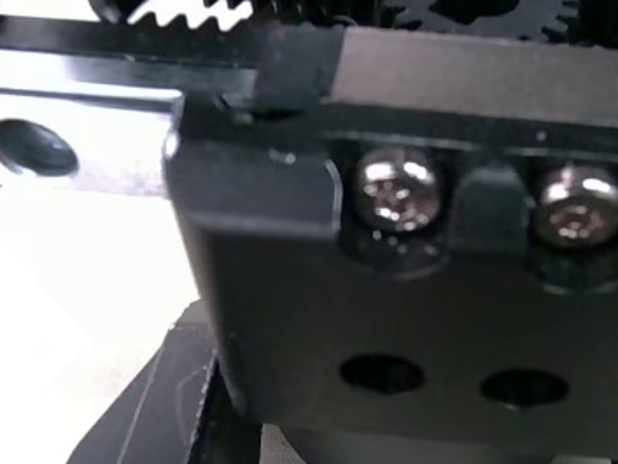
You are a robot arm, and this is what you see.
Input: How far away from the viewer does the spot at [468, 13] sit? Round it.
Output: approximately 6 cm
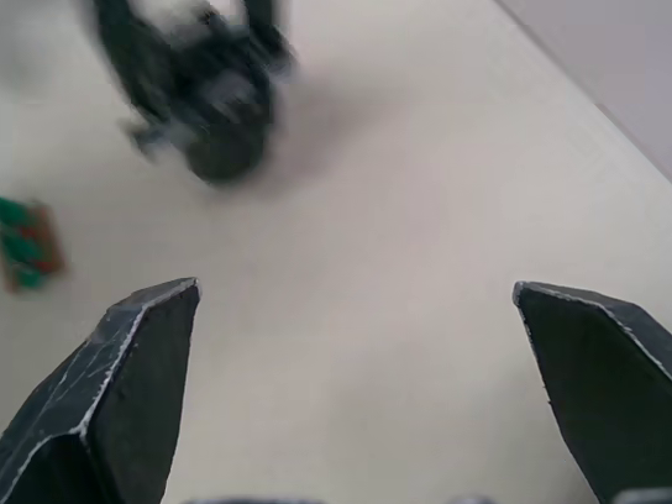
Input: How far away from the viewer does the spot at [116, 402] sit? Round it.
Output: approximately 6 cm
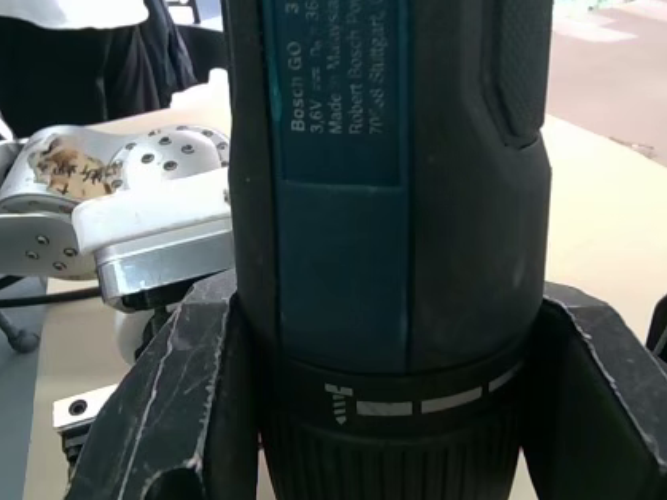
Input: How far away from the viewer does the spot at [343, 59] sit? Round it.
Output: approximately 6 cm
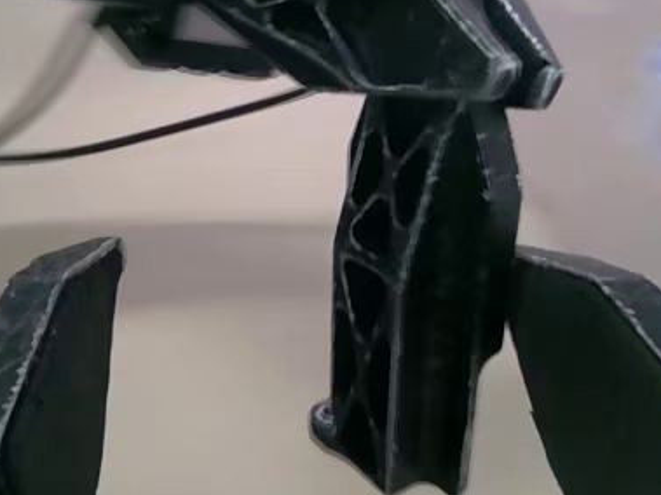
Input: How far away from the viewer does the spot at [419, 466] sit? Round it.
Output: approximately 11 cm
